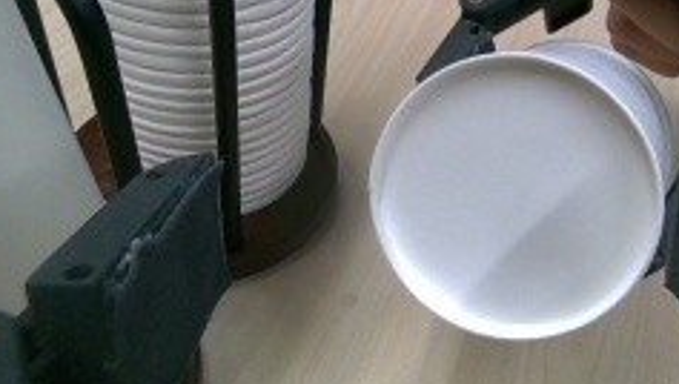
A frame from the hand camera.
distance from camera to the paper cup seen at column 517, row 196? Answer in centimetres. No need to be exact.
about 11 centimetres
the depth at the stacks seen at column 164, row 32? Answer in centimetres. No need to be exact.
about 17 centimetres
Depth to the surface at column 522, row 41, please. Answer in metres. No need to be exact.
about 0.35 metres
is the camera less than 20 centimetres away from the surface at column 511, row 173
yes
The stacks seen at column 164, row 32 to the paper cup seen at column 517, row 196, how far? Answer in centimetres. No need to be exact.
about 11 centimetres
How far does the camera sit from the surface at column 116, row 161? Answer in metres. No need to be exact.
about 0.14 metres
